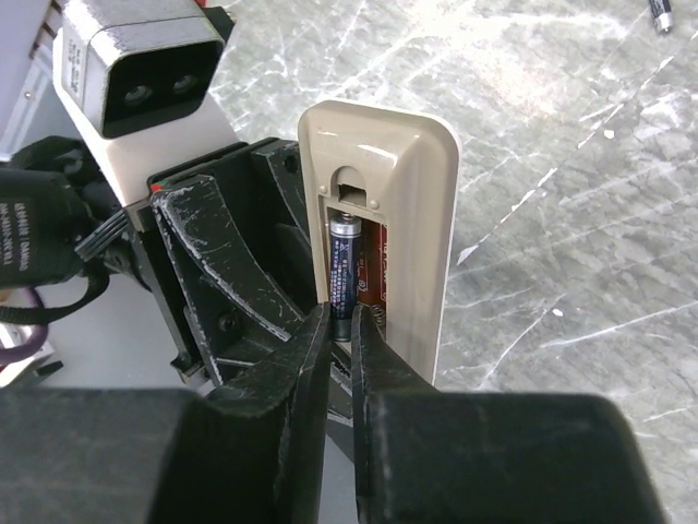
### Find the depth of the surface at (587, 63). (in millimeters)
316

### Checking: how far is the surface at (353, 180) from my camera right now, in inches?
4.7

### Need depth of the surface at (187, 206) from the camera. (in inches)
5.8

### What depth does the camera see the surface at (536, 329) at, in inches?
14.1

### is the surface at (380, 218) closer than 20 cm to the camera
Yes

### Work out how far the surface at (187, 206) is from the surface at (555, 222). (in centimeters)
29.0

